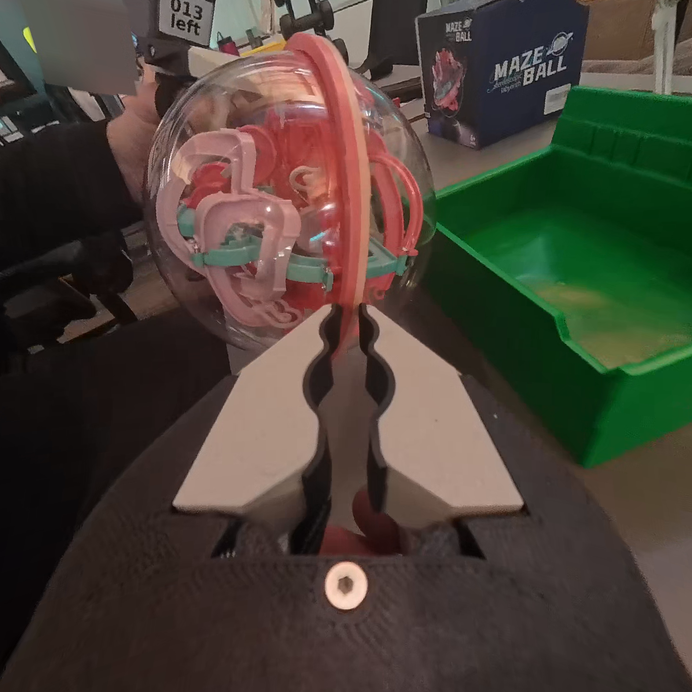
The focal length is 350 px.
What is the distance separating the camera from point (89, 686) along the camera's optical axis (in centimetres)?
4.2

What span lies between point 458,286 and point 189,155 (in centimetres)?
17.0

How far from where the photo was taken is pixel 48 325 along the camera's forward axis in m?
1.198

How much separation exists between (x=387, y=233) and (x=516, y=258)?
0.228 metres

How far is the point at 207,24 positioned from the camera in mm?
295

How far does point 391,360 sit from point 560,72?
0.632m

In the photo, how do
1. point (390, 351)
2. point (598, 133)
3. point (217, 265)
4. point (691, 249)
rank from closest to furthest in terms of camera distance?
point (390, 351) < point (217, 265) < point (691, 249) < point (598, 133)

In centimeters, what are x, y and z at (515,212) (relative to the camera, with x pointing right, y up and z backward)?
(18.7, 14.7, -38.6)

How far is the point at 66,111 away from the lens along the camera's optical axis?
174.2 centimetres

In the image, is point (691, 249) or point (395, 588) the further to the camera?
point (691, 249)

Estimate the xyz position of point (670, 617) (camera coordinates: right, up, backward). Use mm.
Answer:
(136, -114, -149)

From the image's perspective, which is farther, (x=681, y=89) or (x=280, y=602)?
(x=681, y=89)

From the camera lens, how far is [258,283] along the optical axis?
0.151m

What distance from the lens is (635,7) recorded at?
91.46 inches

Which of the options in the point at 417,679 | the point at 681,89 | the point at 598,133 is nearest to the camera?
the point at 417,679

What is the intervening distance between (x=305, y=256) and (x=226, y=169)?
0.049 m

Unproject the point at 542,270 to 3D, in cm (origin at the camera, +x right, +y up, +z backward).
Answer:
(17.5, 6.7, -31.1)

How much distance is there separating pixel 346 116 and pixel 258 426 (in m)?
0.113

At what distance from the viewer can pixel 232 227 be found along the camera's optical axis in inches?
5.77

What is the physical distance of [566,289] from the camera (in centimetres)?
28.8

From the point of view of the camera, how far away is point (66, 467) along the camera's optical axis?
0.293m

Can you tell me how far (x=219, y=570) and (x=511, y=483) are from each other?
0.173ft

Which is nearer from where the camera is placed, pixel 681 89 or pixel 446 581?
pixel 446 581
